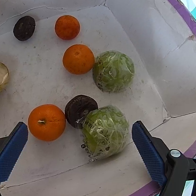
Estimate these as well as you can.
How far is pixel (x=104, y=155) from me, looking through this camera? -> It's 15.5 cm away.
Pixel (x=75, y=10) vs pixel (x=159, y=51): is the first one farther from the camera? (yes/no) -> Yes
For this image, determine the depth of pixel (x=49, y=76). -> The depth is 19.8 cm.
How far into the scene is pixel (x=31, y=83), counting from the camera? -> Its depth is about 19.1 cm.
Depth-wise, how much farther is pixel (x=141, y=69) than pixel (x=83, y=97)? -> Pixel (x=141, y=69) is farther by 5.6 cm.
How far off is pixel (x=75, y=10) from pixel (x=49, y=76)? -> That's roughly 13.7 cm.
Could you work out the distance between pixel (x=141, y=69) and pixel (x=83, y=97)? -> approx 11.3 cm
